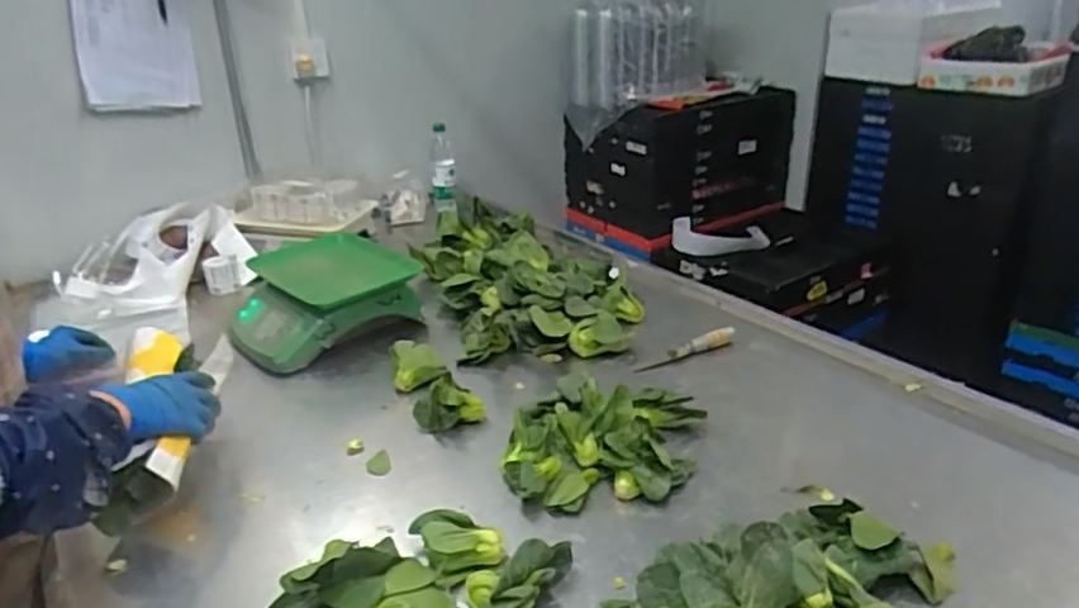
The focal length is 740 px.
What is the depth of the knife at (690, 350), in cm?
119.0
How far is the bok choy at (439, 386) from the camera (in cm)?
110.5
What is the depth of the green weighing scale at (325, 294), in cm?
132.6
